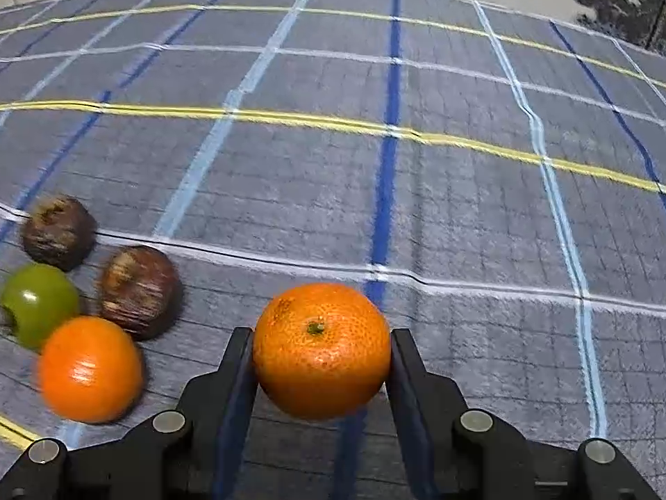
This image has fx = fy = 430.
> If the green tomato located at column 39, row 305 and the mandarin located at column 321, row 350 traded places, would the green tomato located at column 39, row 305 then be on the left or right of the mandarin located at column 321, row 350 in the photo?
right
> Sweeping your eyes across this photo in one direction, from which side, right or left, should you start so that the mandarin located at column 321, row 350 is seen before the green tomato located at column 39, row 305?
right
